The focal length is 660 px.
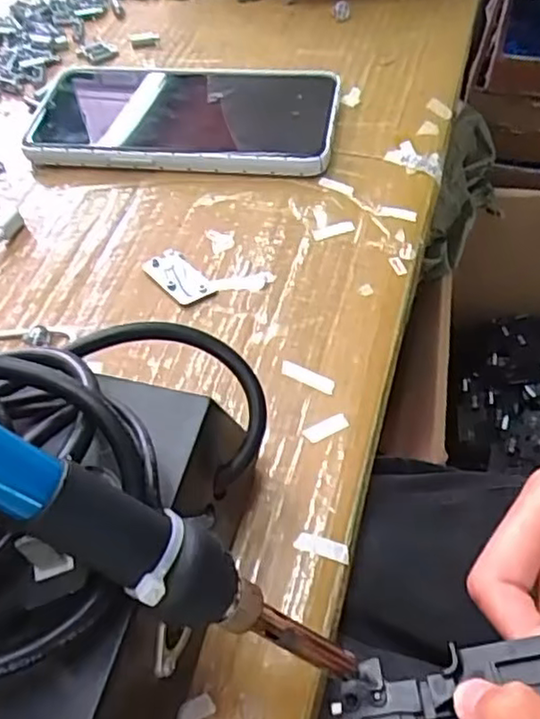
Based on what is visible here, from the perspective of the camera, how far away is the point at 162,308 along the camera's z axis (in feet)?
0.943

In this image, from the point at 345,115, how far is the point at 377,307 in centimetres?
13.3

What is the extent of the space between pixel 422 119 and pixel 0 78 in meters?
0.256

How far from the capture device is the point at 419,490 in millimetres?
432

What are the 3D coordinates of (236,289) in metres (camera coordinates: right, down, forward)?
(-0.015, -0.031, 0.292)

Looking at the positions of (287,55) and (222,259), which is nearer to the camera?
(222,259)

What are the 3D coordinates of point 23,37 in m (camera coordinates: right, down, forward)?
(-0.159, -0.208, 0.420)

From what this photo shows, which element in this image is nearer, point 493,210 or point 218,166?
point 218,166

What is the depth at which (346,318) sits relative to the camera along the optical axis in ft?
0.926

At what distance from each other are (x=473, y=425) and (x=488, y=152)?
36.0 centimetres

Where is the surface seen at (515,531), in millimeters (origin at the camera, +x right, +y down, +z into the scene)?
(82, 57, 221)

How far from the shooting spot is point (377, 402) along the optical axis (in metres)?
0.259

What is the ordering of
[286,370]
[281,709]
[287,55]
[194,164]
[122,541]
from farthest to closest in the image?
[287,55], [194,164], [286,370], [281,709], [122,541]

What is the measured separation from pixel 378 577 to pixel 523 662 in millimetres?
208

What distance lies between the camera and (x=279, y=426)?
0.253 m

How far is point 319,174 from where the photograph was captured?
330 millimetres

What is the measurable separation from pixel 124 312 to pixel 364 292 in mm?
106

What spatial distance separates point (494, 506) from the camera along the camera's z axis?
409 millimetres

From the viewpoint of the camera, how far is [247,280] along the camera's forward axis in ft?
0.961

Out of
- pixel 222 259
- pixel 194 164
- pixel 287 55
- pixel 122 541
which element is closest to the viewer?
pixel 122 541

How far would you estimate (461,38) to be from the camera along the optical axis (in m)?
0.402

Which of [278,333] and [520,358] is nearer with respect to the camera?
[278,333]

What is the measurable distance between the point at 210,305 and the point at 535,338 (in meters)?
0.773
